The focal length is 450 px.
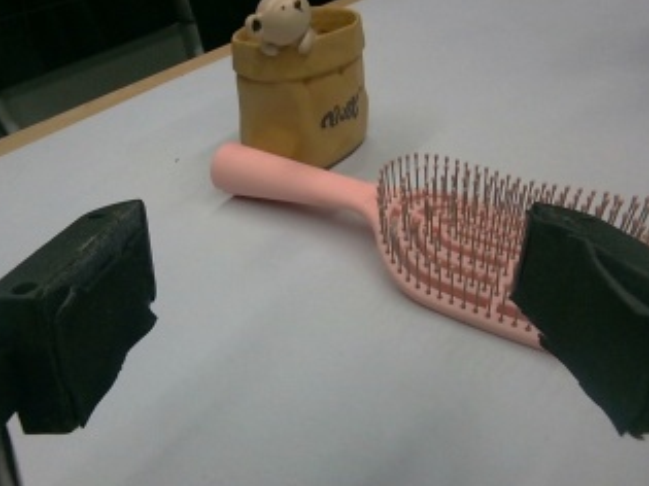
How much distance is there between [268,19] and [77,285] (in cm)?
18.1

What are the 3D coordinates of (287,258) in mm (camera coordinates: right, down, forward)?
(-19, 8, 222)

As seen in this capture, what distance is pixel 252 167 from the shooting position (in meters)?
0.245

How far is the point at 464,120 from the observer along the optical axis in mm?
308

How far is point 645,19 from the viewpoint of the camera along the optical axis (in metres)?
0.423

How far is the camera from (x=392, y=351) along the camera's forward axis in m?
0.175

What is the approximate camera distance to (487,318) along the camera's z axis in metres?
0.176

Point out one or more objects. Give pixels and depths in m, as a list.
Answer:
- hairbrush (446, 229): 0.205 m
- holder (305, 89): 0.241 m

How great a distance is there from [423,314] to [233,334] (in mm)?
80

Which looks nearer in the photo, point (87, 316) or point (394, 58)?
point (87, 316)

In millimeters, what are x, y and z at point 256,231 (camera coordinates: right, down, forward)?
(-37, -6, 241)

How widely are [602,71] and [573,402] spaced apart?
0.962ft

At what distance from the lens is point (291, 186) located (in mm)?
236

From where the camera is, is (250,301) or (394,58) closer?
(250,301)

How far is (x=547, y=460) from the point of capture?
5.48 inches

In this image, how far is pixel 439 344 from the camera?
0.175 m

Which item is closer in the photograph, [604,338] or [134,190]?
[604,338]

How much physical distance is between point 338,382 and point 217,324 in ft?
0.201
